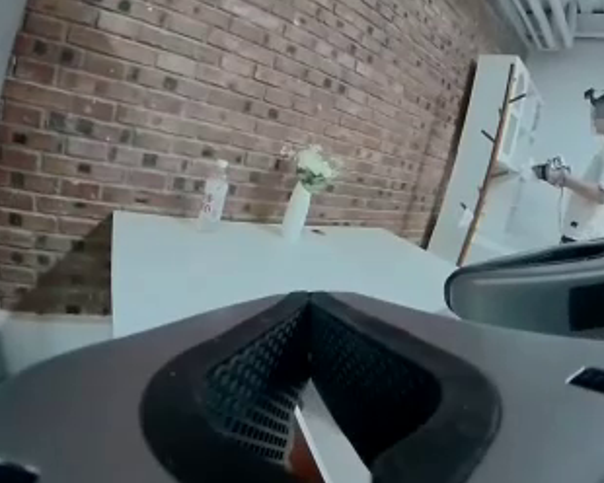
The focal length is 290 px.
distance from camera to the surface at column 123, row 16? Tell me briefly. Looks like 54.0 cm.
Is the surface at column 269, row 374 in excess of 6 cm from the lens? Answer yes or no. yes
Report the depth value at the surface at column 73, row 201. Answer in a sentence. It's about 70.2 cm away.
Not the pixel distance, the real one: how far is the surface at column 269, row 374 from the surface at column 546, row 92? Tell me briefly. Close to 328.9 cm.
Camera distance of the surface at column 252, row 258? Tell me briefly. Roughly 81.8 cm.
